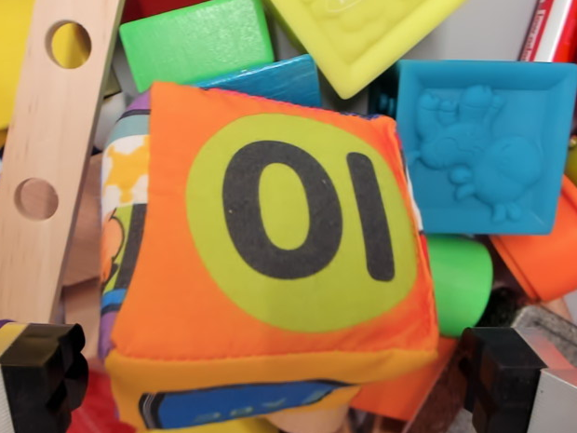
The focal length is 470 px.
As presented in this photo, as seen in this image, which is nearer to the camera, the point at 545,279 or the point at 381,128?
the point at 381,128

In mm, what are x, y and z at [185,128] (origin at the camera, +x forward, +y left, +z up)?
(121, 26, 23)

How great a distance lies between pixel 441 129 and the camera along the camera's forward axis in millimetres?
150

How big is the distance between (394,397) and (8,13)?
0.21m

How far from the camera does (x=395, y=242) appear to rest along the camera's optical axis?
0.394 ft

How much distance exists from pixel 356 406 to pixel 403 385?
2.3 cm

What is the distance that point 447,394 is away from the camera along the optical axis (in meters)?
0.19

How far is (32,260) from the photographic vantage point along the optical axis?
0.522ft

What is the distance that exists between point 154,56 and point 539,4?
148mm

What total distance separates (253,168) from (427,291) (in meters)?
0.05

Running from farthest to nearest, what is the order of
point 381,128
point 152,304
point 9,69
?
point 9,69 > point 381,128 > point 152,304

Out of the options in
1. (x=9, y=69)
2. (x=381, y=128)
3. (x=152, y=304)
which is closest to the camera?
(x=152, y=304)

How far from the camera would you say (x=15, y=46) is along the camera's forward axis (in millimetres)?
169

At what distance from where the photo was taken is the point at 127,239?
0.10 meters

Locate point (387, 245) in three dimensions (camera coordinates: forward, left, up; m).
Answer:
(0.118, -0.025, -0.007)

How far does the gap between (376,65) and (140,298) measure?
101 millimetres

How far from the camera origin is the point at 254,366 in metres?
0.10

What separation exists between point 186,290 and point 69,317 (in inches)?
5.19

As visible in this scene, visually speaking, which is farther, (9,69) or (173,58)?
(9,69)

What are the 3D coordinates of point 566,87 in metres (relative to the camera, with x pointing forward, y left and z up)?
(0.145, -0.086, 0.040)

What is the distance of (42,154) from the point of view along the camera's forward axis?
15.3cm

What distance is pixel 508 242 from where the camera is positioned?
18.1 centimetres

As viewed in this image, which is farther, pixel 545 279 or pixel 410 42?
pixel 545 279
